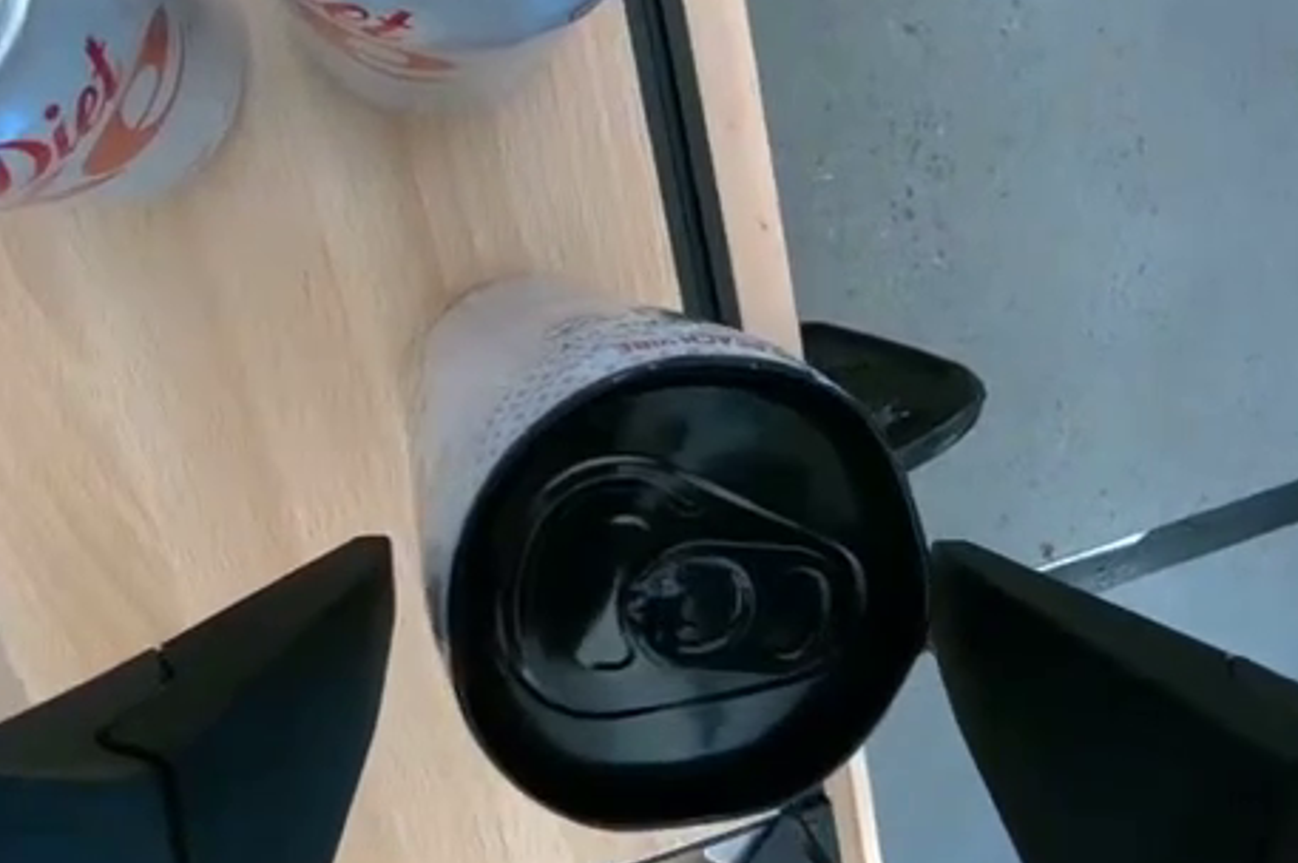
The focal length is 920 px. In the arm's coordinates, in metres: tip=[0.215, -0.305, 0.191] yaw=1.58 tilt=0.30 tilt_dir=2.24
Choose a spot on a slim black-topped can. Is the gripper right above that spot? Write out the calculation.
Slim black-topped can: at (674, 589)
Where the gripper would land: (664, 578)
Offset right in the picture ≈ -0.003 m
Offset up in the picture ≈ 0.003 m
Picture right, in the arm's axes = (cos(yaw), sin(yaw)) = (cos(1.58), sin(1.58)) = (-0.009, 1.000)
Picture up, in the arm's axes = (-sin(yaw), cos(yaw)) = (-1.000, -0.009)
Move = offset right × picture right + offset up × picture up = -0.003 × (-0.009, 1.000) + 0.003 × (-1.000, -0.009) = (-0.003, -0.003) m
Goal = tip + move = (0.215, -0.305) + (-0.003, -0.003) = (0.212, -0.308) m
Distance to move = √((-0.003)² + (-0.003)²) = 0.004 m
Lined up (within 0.02 m)? 0.004 < 0.02, so yes
